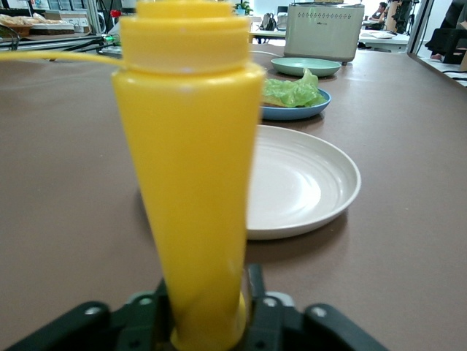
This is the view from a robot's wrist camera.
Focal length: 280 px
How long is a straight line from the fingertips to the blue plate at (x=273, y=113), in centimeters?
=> 31.3
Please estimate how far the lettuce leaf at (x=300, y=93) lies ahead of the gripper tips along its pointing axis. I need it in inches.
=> 11.9
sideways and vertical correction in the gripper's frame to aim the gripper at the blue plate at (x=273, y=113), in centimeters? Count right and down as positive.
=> 7.1, -12.3
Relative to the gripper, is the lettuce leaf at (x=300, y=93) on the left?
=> No.
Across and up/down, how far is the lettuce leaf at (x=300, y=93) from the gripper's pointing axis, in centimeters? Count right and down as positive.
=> 11.8, -15.8
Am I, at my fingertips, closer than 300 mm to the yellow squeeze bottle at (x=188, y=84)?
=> Yes.
